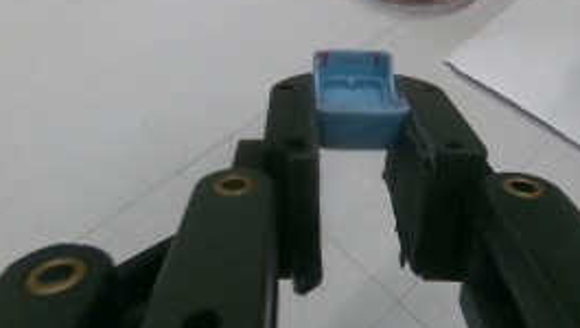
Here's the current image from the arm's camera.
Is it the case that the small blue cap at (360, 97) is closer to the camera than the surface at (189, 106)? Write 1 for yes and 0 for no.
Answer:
1
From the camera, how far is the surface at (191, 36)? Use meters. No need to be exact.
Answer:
0.23 meters
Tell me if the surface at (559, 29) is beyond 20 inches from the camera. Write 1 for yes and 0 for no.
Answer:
0
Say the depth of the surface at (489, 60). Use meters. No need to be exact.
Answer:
0.22 meters
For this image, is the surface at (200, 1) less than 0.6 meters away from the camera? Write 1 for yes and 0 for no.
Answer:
1
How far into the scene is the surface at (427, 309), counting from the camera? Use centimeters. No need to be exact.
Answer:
15 centimeters
